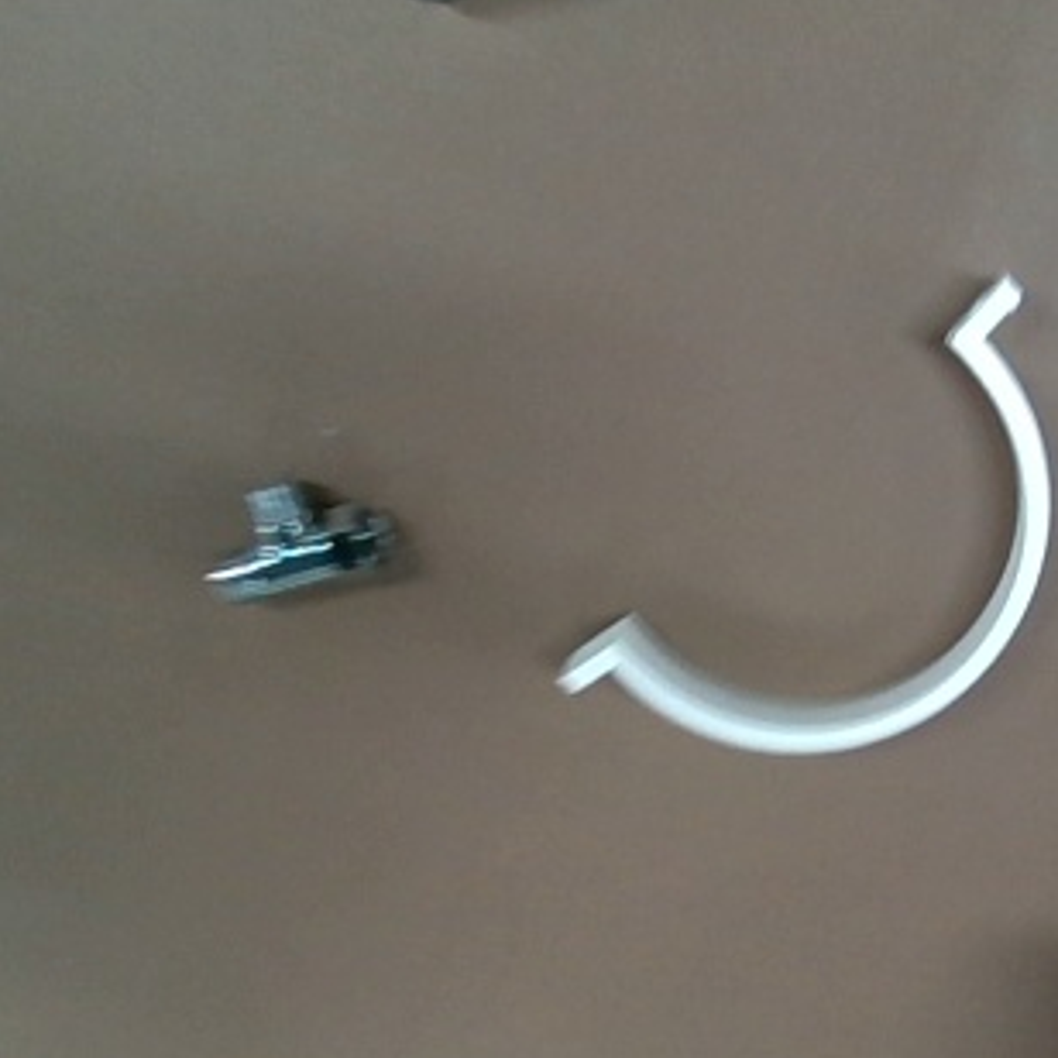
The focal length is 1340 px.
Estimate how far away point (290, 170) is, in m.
0.429
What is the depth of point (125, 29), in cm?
42.0
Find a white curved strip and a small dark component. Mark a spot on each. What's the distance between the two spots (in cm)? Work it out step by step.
White curved strip: at (733, 716), depth ≈ 45.6 cm
Small dark component: at (314, 541), depth ≈ 45.0 cm
Difference in the image plane ≈ 15.4 cm
Depth difference = 45.6 - 45.0 = 0.6 cm
Total distance = √(difference in the image plane² + depth difference²) = √(15.4² + 0.6²) = 15.4 cm
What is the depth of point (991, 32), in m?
0.400
